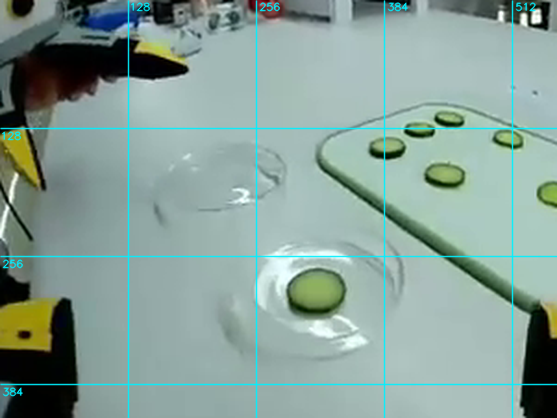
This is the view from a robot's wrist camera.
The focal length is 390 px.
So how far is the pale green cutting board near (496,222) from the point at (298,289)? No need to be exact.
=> Approximately 15 cm.
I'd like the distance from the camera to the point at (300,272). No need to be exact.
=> 24 cm.
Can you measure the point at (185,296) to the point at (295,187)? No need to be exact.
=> The distance is about 14 cm.
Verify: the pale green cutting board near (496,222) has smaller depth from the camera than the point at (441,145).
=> yes
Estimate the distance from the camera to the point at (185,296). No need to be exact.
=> Around 23 cm.
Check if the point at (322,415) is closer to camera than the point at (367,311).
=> yes
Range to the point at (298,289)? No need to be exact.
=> Close to 22 cm.
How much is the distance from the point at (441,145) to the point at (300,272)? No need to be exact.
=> Around 20 cm.
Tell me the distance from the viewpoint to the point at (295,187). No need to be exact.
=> Roughly 33 cm.
